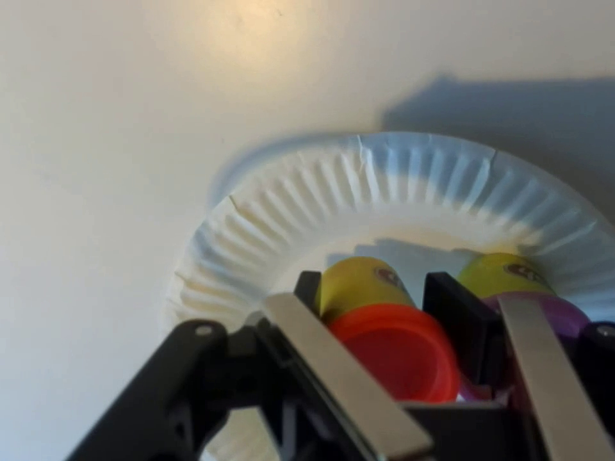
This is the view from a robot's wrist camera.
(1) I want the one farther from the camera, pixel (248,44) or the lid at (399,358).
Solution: pixel (248,44)
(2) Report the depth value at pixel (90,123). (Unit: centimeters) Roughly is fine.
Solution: 22
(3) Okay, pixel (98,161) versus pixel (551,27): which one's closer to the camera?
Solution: pixel (551,27)
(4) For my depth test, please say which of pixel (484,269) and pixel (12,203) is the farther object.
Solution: pixel (12,203)
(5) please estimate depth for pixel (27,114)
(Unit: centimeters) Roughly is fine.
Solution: 22
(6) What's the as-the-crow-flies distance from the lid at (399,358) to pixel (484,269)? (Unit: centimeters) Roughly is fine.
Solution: 8
